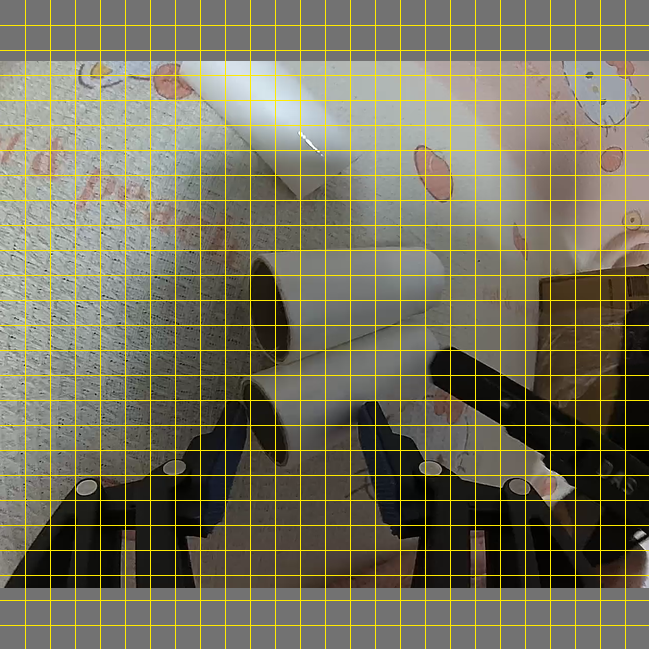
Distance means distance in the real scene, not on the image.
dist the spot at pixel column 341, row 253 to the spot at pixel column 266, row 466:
4 inches
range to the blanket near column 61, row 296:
4 inches
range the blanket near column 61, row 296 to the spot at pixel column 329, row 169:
6 inches
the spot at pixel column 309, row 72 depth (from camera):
7 inches
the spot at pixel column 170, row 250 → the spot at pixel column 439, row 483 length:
5 inches
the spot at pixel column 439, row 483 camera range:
3 inches
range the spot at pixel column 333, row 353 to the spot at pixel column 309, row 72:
8 inches
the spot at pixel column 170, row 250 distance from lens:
5 inches
